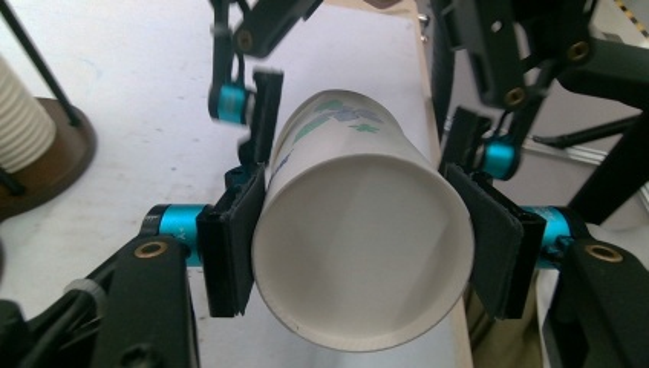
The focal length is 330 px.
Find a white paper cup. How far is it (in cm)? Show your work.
Pixel: (363, 246)
Edge pixels: (265, 301), (429, 163)
Size in the image = sqrt((429 - 265)^2 + (301 - 163)^2) = 214 px
True size ≈ 5.2 cm
Distance from the camera = focal length * true size / size in the image = 330 * 5.2 / 214 = 8.0 cm
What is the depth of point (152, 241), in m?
0.07
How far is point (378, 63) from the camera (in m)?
0.36
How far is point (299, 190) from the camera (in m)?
0.08
